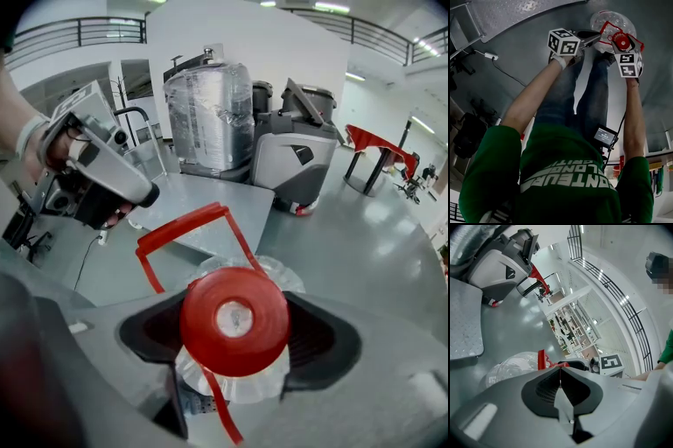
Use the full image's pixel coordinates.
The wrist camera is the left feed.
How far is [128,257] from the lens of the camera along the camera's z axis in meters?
0.844

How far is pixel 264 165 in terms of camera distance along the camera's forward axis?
869 millimetres

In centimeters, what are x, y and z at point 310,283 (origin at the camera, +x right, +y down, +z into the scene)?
(50.6, 35.6, 64.3)

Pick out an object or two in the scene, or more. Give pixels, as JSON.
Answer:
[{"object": "red cap", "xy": [234, 319]}]

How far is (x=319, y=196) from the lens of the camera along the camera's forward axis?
1.187 m

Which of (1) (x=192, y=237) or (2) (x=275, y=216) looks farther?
(2) (x=275, y=216)

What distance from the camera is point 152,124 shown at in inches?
120.09

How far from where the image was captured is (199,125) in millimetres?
902

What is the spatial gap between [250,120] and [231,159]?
0.442 metres

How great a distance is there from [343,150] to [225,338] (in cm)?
475.9

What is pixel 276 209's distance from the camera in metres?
1.076

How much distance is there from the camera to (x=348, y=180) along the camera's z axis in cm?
139.3

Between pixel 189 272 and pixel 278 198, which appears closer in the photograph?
pixel 189 272

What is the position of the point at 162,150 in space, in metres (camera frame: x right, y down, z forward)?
(-1.478, -1.748, 2.788)

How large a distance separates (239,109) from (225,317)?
1.208 metres

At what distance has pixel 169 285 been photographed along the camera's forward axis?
27.77 inches

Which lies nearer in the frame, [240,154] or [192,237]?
[192,237]

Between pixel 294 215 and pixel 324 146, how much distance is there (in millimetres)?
584
